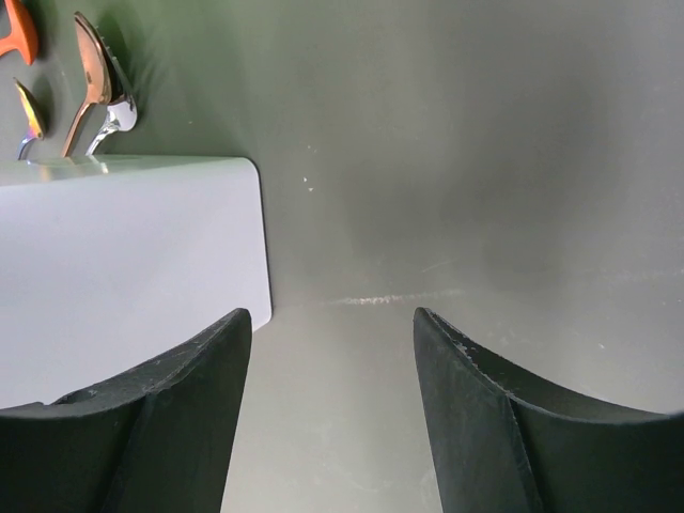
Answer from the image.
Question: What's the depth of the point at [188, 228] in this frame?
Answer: 17.4cm.

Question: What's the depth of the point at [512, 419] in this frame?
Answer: 6.6cm.

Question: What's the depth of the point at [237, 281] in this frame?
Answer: 20.2cm.

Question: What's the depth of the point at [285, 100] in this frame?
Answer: 18.8cm.

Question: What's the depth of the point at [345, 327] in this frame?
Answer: 20.9cm.

